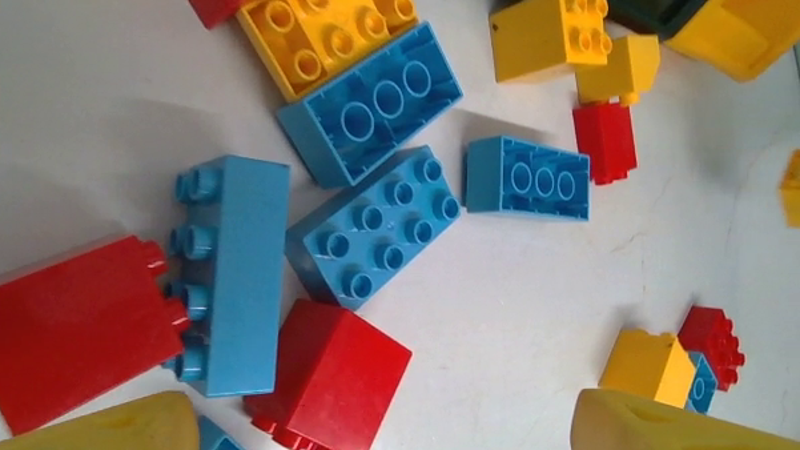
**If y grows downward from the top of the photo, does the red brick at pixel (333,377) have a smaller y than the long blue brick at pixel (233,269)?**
no

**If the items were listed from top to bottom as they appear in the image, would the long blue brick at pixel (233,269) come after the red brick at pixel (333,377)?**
no

